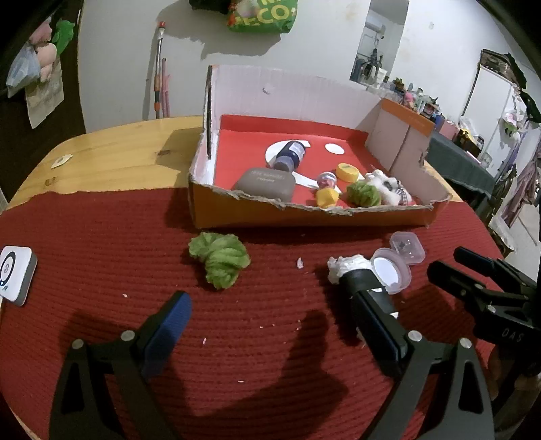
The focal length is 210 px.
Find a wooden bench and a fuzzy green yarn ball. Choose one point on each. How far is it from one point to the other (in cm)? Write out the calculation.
Wooden bench: pixel (112, 152), depth ≈ 23.6 cm
Fuzzy green yarn ball: pixel (220, 259), depth ≈ 11.8 cm
Gap in the image plane ≈ 26.2 cm
Depth gap = 23.6 − 11.8 = 11.8 cm
Total distance = √(gap in the image plane² + depth gap²) = √(26.2² + 11.8²) = 28.7 cm
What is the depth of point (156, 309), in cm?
11.3
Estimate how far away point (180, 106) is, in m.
0.970
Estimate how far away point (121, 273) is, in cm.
12.3
